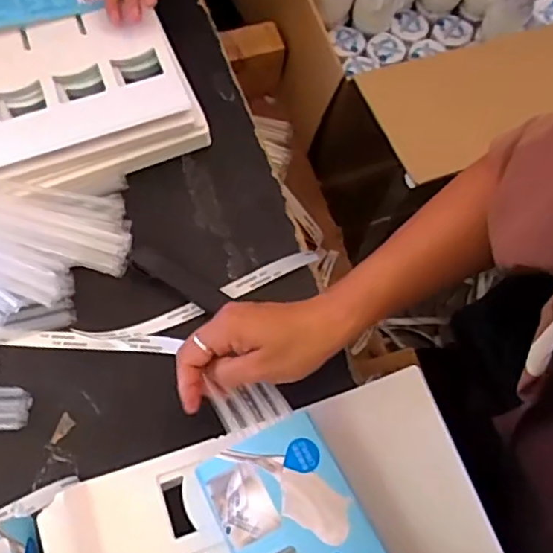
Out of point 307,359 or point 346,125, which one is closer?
point 307,359

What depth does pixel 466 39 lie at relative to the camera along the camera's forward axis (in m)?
0.851

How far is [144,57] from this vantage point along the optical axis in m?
0.641

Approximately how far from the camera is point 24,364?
1.729 ft

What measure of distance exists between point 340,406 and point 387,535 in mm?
108

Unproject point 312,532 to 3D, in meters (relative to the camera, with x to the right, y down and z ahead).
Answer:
(0.024, 0.179, 0.412)

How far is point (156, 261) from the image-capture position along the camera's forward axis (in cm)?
56.7

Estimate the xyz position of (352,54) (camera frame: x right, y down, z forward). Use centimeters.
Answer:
(10.2, -30.4, 82.2)

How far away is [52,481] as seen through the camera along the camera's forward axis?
1.608 feet

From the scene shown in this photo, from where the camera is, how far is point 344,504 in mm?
423

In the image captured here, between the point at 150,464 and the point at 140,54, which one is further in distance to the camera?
the point at 140,54

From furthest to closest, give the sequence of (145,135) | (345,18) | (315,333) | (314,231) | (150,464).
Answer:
(345,18) → (314,231) → (145,135) → (150,464) → (315,333)

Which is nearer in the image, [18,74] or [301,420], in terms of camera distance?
[301,420]

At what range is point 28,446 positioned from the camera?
0.504m

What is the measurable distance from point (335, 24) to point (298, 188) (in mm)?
245

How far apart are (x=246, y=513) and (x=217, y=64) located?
482mm

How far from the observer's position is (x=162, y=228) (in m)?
0.591

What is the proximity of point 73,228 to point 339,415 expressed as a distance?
0.989ft

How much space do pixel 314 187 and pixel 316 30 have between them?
192mm

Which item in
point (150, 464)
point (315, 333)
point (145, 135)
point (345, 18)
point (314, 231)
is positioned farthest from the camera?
point (345, 18)

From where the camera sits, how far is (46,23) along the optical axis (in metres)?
0.637

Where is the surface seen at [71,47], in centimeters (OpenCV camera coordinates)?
(-22.7, -25.4, 63.4)

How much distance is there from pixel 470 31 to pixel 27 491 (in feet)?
2.628
